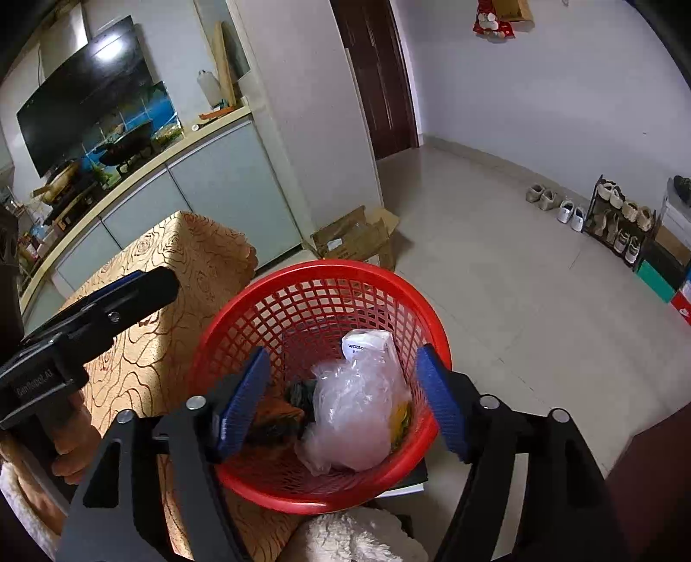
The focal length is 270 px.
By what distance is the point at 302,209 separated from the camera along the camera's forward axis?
1009 millimetres

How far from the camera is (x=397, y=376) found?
18.7cm

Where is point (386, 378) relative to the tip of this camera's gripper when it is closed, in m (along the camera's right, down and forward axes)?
(0.030, 0.032, 0.053)

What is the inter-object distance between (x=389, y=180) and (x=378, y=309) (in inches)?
63.51

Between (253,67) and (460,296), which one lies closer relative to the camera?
(253,67)

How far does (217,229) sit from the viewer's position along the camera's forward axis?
54.5cm

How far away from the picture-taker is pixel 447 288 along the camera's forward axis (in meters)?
0.996

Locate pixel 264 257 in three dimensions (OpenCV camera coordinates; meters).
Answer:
(-0.386, -0.128, 1.270)

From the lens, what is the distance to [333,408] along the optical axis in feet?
0.590

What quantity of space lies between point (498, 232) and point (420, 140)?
4.354ft

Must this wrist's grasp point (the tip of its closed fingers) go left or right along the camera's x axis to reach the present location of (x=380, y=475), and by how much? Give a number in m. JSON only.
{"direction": "right", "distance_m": 0.020}

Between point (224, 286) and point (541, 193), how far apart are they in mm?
1589

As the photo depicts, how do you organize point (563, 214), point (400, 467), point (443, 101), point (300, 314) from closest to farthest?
point (400, 467), point (300, 314), point (563, 214), point (443, 101)

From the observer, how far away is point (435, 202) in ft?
4.564

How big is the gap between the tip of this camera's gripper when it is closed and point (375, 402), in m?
0.066

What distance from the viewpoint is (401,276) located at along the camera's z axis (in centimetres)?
110.1

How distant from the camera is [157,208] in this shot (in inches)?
33.20

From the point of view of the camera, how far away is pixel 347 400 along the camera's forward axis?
179 mm

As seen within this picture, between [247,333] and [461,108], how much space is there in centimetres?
202.5

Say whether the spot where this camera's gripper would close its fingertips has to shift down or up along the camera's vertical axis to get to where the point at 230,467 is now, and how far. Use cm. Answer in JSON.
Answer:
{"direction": "down", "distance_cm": 9.0}

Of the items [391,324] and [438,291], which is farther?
[438,291]

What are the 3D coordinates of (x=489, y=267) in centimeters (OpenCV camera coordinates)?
(62.0, -6.8, 100.4)

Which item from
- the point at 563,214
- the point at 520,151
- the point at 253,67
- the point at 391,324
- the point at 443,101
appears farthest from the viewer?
the point at 443,101

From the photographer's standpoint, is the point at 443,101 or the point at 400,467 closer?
the point at 400,467

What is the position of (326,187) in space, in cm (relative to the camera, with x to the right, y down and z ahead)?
(-6.2, -34.9, 91.9)

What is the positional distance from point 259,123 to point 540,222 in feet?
4.601

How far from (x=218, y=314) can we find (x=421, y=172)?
1754 millimetres
